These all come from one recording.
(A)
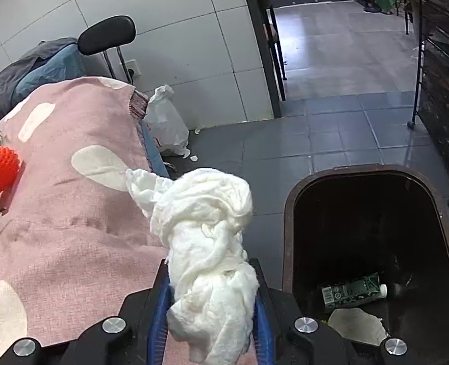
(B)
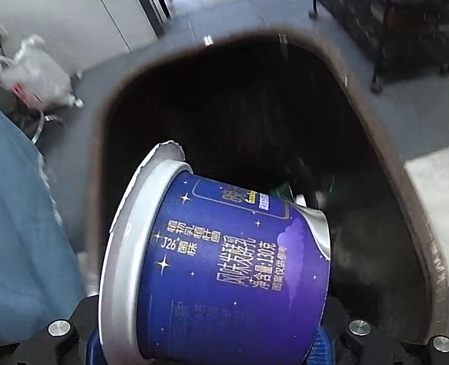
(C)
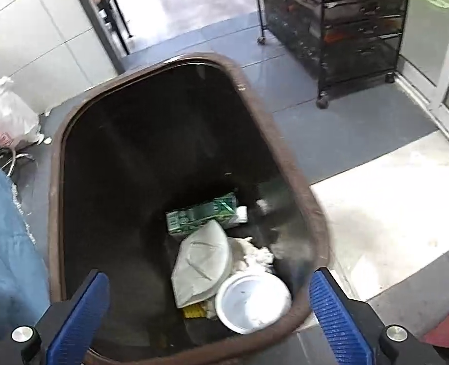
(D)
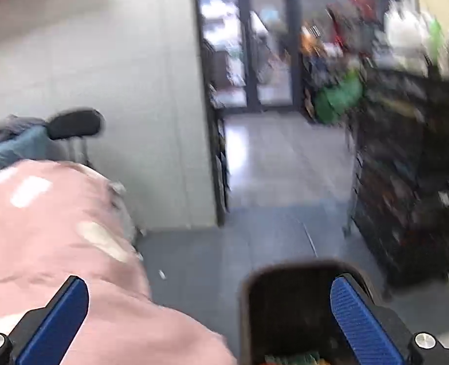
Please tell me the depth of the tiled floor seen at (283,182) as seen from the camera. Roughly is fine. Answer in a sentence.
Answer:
In this image, the depth of the tiled floor seen at (283,182) is roughly 236 cm.
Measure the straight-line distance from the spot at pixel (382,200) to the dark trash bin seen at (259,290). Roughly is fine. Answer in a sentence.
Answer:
The 3D distance between the spot at pixel (382,200) and the dark trash bin seen at (259,290) comes to 83 cm.
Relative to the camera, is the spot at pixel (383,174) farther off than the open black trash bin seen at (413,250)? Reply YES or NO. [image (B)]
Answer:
YES.
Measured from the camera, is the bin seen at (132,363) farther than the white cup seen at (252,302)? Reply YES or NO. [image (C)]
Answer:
NO.
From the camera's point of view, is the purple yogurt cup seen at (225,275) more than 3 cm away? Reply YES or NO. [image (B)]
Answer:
YES.
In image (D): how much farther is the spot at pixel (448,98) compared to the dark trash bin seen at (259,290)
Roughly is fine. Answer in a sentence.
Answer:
Depth-wise, the spot at pixel (448,98) exceeds the dark trash bin seen at (259,290) by 22 cm.
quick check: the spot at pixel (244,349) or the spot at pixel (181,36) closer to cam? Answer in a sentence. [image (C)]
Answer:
Weighing the spot at pixel (244,349) against the spot at pixel (181,36) for camera distance, the nearer is the spot at pixel (244,349).
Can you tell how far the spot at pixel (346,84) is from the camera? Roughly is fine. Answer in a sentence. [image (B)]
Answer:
The spot at pixel (346,84) has a depth from the camera of 20 cm.
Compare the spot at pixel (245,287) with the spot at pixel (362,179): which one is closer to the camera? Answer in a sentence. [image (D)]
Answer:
Looking at the spot at pixel (245,287) and the spot at pixel (362,179), the camera sits closer to the spot at pixel (245,287).
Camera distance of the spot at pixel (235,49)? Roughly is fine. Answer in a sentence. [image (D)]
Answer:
The camera's distance to the spot at pixel (235,49) comes out to 413 cm.
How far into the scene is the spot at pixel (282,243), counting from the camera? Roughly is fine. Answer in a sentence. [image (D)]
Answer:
The distance between the lens and the spot at pixel (282,243) is 141 cm.
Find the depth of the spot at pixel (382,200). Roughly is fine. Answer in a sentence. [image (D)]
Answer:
The z-distance from the camera to the spot at pixel (382,200) is 108 cm.
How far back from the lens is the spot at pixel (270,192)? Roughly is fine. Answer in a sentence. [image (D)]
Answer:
The spot at pixel (270,192) has a depth from the camera of 221 cm.
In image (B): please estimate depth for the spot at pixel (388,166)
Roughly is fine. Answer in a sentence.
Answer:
In camera coordinates, the spot at pixel (388,166) has a depth of 17 cm.
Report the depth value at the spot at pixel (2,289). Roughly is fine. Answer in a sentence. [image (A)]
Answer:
The z-distance from the camera to the spot at pixel (2,289) is 15 cm.
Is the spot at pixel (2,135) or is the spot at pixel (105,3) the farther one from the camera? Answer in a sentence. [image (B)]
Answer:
Between the spot at pixel (2,135) and the spot at pixel (105,3), the more distant from the lens is the spot at pixel (105,3).
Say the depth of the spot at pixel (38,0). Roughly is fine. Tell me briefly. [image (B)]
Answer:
The spot at pixel (38,0) sits 87 cm from the camera.
